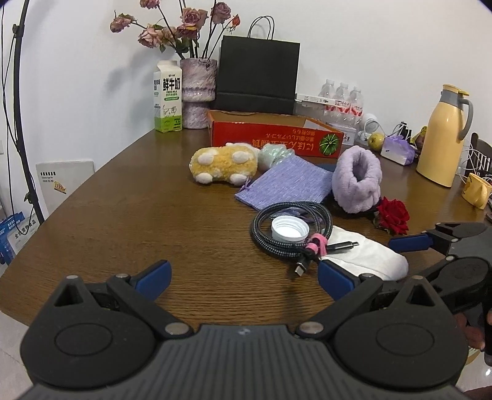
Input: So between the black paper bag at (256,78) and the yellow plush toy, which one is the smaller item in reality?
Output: yellow plush toy
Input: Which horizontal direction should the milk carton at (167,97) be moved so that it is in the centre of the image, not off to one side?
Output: right
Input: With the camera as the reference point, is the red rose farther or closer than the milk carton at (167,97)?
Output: closer
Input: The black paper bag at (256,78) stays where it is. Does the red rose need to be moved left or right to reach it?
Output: left
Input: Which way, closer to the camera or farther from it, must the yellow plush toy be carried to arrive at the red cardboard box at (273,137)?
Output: farther
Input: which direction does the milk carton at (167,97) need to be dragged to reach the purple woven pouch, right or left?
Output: right
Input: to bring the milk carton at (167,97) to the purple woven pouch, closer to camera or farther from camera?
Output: closer
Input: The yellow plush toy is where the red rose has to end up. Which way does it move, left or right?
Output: left
